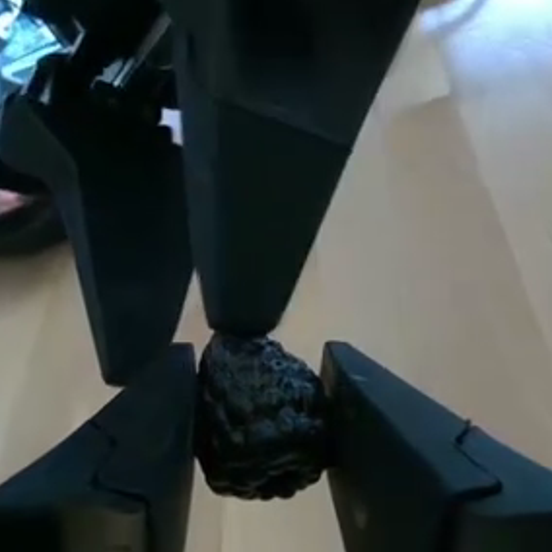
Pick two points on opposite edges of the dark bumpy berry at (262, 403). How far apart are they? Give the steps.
Actual span ≈ 2.4 cm
Opposite edges: (262, 337), (262, 498)
Span in pixels = 498 - 337 = 161 px
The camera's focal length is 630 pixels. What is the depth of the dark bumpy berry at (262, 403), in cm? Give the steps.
Distance = focal length × actual span / span in pixels = 630 × 2.4 / 161 = 9.4 cm
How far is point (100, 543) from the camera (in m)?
0.04
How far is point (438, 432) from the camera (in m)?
0.07
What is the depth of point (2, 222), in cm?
43.3
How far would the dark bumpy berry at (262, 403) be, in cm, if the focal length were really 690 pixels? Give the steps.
Distance = focal length × actual span / span in pixels = 690 × 2.4 / 161 = 10.3 cm
